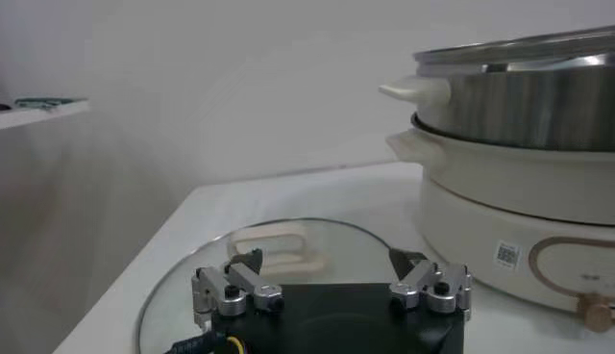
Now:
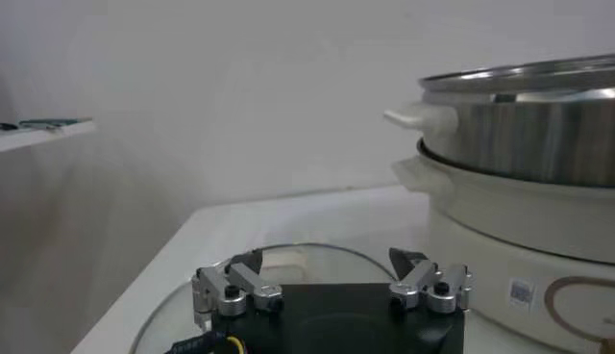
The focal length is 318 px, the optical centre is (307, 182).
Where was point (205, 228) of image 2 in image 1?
[204, 206]
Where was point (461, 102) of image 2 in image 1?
[454, 73]
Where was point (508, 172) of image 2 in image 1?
[498, 140]
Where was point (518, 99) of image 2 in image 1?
[509, 69]
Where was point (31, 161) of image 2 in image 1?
[26, 143]
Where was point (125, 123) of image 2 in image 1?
[120, 103]
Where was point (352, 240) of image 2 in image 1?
[348, 215]
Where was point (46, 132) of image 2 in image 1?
[42, 111]
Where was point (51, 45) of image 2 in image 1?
[40, 23]
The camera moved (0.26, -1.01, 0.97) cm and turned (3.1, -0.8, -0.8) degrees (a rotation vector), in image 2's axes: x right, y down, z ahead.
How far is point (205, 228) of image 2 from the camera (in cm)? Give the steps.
In image 1: (204, 206)
Lens distortion: small
With the camera's turn undone = (204, 206) rotated by (-3.1, 0.8, 0.8) degrees = (208, 222)
Parallax in y = 222 - 228 = -6 px, too small to triangulate
Depth ≈ 60.3 cm
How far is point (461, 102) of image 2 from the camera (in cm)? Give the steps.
In image 1: (454, 73)
Lens distortion: small
With the camera's turn undone = (454, 73) rotated by (-3.1, 0.8, 0.8) degrees = (458, 93)
Parallax in y = 93 - 102 = -9 px, too small to triangulate
Depth ≈ 26.1 cm
